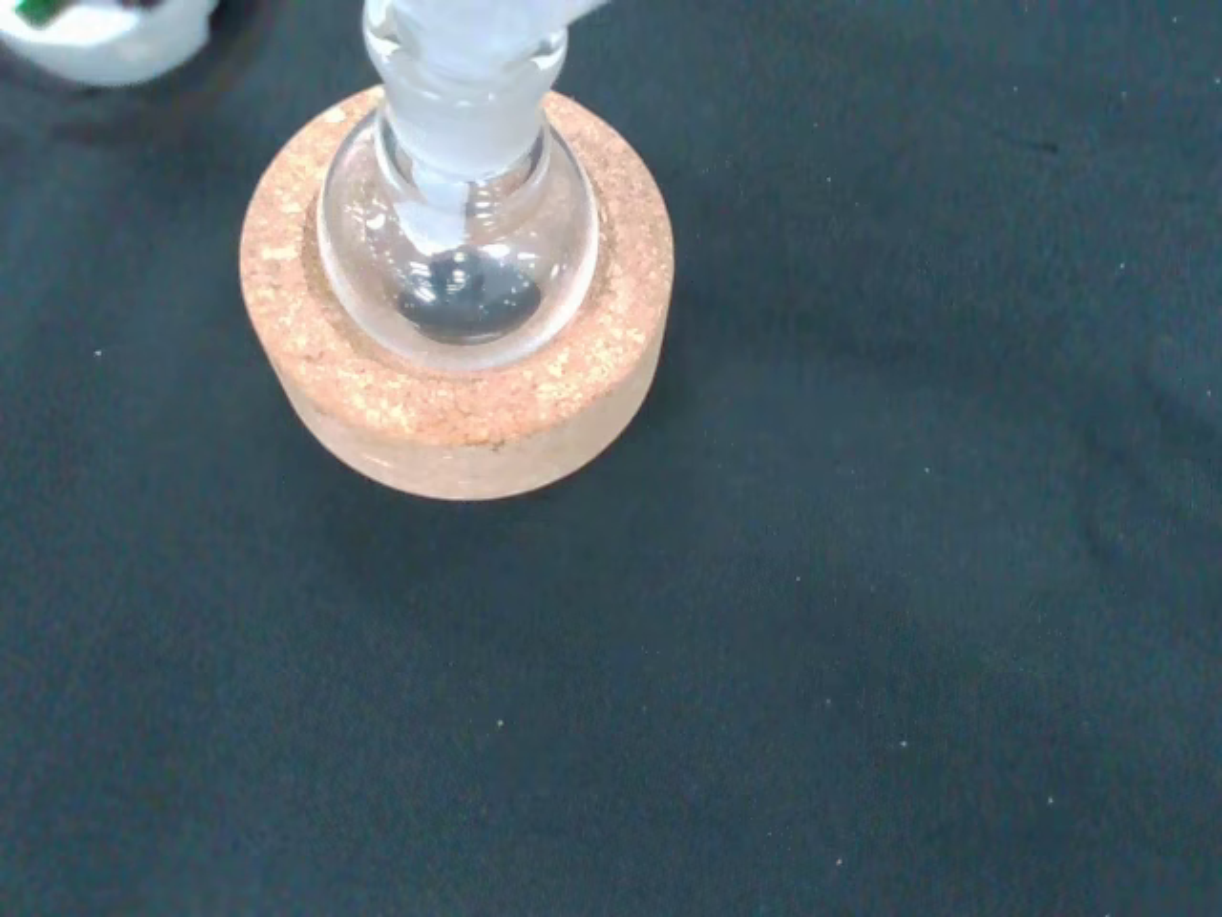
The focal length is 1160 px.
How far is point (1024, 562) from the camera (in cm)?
22.7
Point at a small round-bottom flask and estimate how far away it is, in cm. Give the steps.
Position in the image: (455, 205)
Edges: (331, 166), (595, 219)
Apparent span = √((595 - 331)² + (219 - 166)²) = 269 px
True span ≈ 4.2 cm
Depth = focal length × true span / apparent span = 1160 × 4.2 / 269 = 18.1 cm
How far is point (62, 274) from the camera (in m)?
0.234
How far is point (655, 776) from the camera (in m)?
0.206
